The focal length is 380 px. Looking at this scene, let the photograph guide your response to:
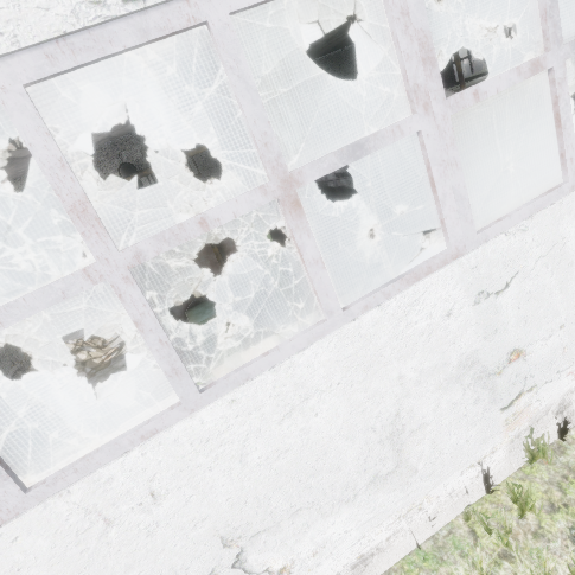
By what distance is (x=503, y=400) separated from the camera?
4.05 metres

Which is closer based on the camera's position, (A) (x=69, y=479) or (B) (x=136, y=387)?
(A) (x=69, y=479)

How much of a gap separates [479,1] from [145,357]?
75.6 ft

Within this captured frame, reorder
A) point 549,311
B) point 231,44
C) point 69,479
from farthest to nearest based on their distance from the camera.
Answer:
point 549,311, point 69,479, point 231,44

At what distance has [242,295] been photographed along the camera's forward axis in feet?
31.9

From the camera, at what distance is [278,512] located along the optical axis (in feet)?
10.9

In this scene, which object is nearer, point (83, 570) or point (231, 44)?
point (231, 44)

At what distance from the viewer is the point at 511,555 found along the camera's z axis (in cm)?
373

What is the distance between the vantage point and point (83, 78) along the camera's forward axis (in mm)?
8301

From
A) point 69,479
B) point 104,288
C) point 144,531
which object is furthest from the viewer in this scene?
point 104,288

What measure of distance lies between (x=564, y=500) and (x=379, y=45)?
23955 mm

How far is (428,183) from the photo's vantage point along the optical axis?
3240 mm

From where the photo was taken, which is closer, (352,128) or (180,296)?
(180,296)

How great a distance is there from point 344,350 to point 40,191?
19.2 meters

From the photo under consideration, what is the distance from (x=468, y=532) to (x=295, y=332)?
2.93 metres

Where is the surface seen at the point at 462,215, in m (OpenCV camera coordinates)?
(1.53, -0.64, 3.35)

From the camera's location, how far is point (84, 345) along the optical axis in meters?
12.6

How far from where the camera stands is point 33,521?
8.45 ft

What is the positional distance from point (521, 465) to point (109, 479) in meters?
4.28

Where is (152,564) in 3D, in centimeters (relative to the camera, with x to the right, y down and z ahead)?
(-106, 216, 299)

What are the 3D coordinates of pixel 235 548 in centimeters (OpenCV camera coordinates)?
(-45, 219, 324)

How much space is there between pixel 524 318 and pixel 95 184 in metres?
19.1

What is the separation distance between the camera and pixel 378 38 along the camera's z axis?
21446mm
